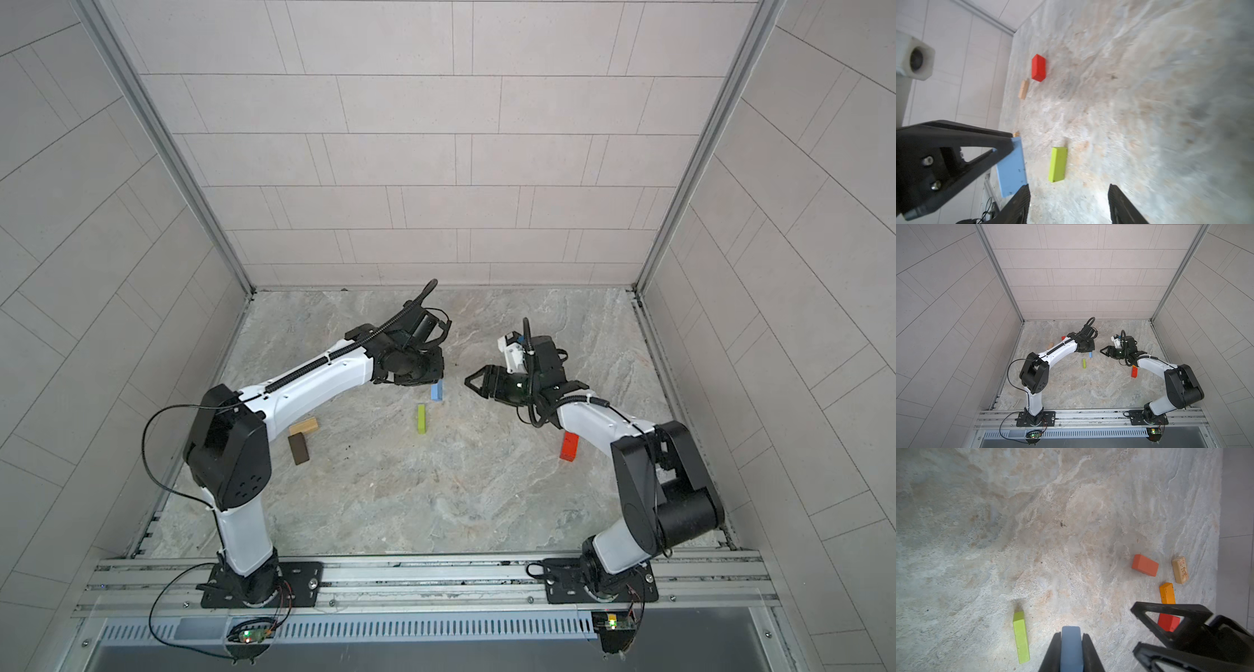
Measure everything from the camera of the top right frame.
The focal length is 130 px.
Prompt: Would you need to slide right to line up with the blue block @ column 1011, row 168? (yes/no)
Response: No.

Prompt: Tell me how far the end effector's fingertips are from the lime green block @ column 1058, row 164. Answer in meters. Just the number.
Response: 0.150

